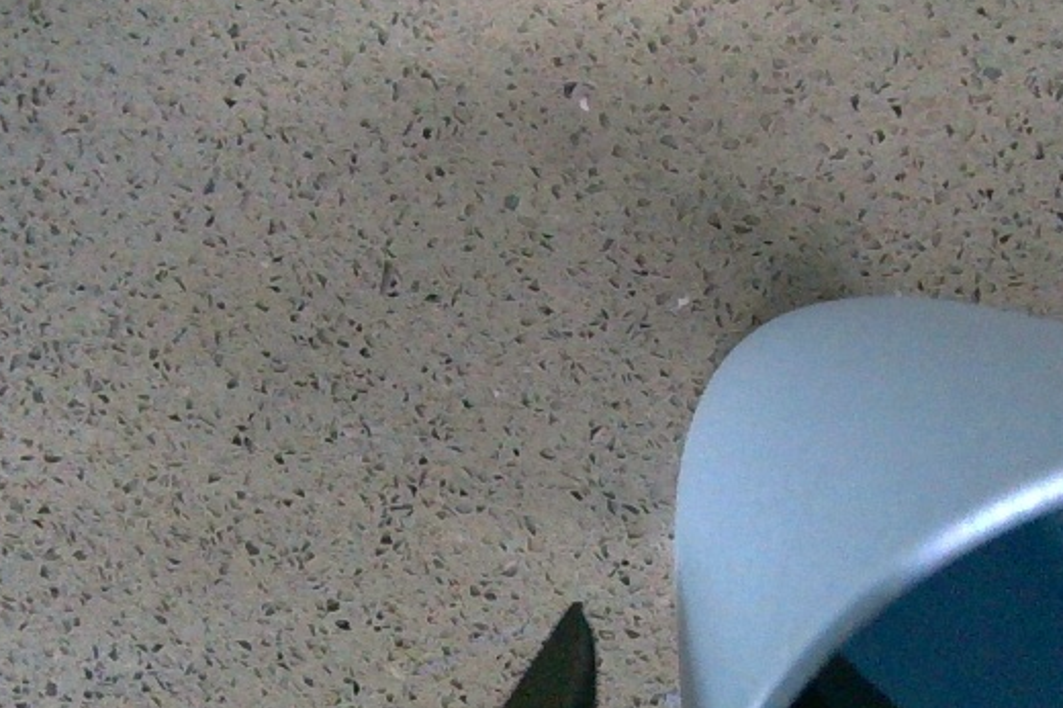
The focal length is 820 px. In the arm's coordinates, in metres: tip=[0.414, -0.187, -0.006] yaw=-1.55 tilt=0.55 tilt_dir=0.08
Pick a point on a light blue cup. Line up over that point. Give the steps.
Light blue cup: at (980, 502)
Going straight down, the gripper lands at: (636, 566)
Offset right in the picture ~ 0.023 m
Offset up in the picture ~ 0.018 m
Picture right, in the arm's axes = (cos(yaw), sin(yaw)) = (cos(-1.55), sin(-1.55)) = (0.021, -1.000)
Picture up, in the arm's axes = (-sin(yaw), cos(yaw)) = (1.000, 0.021)
Move = offset right * picture right + offset up * picture up = 0.023 * (0.021, -1.000) + 0.018 * (1.000, 0.021) = (0.018, -0.023) m
Goal = tip + move = (0.414, -0.187) + (0.018, -0.023) = (0.432, -0.210) m
Length of the move = sqrt(0.018**2 + (-0.023)**2) = 0.029 m
Lined up already (within 0.02 m)? 0.029 >= 0.02, so no
